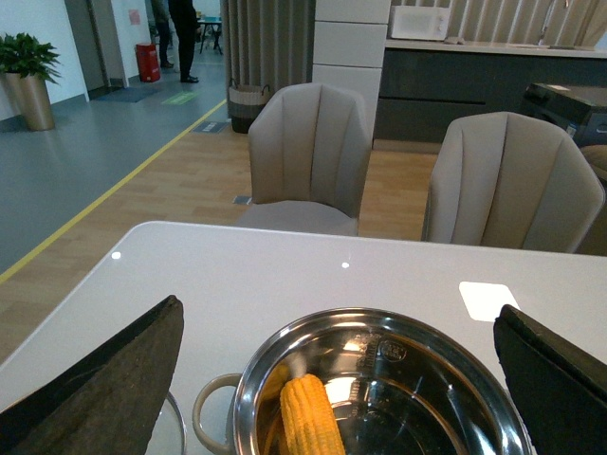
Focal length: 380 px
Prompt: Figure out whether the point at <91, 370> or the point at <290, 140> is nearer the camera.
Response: The point at <91, 370>

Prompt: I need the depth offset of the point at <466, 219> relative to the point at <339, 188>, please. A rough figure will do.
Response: Roughly -0.31 m

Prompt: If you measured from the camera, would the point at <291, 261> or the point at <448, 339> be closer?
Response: The point at <448, 339>

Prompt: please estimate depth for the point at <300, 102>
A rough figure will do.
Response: Roughly 1.45 m

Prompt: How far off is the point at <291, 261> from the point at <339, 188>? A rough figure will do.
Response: Roughly 0.80 m

